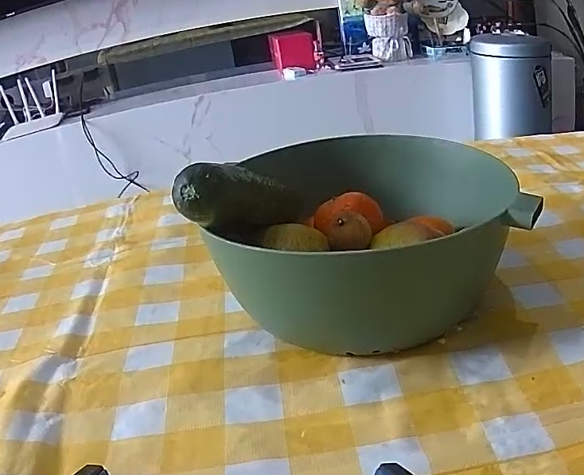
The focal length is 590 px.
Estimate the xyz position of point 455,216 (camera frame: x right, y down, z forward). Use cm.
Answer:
(11.4, -1.7, 40.5)

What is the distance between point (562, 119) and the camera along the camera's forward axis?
1.853 metres

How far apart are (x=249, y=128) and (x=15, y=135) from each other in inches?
28.44

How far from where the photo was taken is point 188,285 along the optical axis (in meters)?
0.428

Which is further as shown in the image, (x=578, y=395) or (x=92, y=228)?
(x=92, y=228)

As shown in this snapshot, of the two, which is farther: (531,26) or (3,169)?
(531,26)

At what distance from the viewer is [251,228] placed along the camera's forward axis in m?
0.341

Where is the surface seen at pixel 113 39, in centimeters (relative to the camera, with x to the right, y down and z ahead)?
(-57.0, -67.2, 183.1)

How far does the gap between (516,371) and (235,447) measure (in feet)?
0.504

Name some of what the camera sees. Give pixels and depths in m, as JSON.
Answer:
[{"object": "counter", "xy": [159, 407], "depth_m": 0.305}, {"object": "bowl", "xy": [358, 290], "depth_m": 0.280}]

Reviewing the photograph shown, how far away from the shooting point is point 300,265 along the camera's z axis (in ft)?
0.907

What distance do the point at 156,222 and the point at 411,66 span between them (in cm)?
140.9

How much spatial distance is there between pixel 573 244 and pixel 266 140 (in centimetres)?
143.4

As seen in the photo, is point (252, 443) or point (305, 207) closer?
point (252, 443)

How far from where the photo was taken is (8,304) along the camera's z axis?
44.4 cm

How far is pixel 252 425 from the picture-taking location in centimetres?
28.4

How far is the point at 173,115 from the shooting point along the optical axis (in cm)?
172.1

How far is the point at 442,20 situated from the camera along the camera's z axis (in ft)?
6.144
